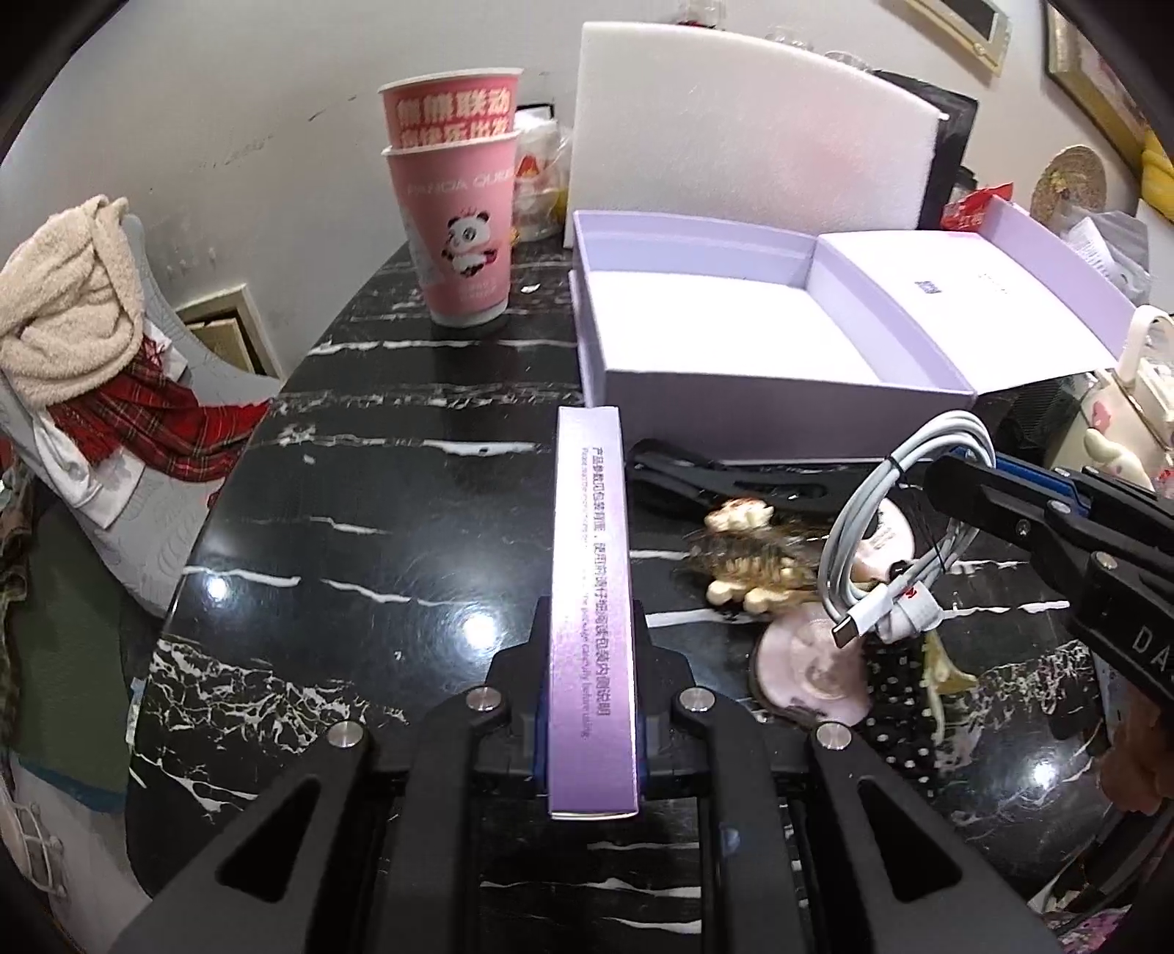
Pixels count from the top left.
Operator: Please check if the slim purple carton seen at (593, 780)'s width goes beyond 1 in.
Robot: No
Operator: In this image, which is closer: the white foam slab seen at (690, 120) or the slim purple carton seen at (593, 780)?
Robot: slim purple carton
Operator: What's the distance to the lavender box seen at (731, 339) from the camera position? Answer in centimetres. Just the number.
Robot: 28.4
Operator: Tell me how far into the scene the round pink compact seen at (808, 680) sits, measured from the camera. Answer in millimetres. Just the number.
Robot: 139
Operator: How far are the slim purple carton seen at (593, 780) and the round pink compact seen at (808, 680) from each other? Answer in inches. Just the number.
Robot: 4.4
